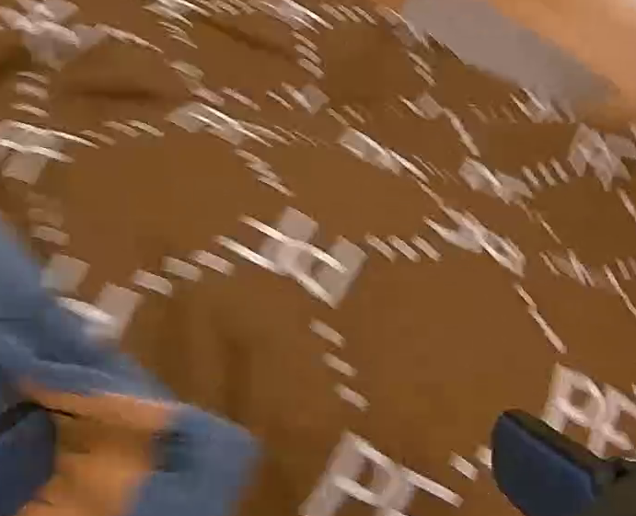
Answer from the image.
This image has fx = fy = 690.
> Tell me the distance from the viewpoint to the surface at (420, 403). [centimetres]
18 cm.
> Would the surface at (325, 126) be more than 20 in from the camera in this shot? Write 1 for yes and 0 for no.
0
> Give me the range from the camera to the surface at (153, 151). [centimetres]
22 cm.
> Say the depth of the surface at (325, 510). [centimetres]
16 cm.
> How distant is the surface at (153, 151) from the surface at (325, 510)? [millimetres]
126 mm.
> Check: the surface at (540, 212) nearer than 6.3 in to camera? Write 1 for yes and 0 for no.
0
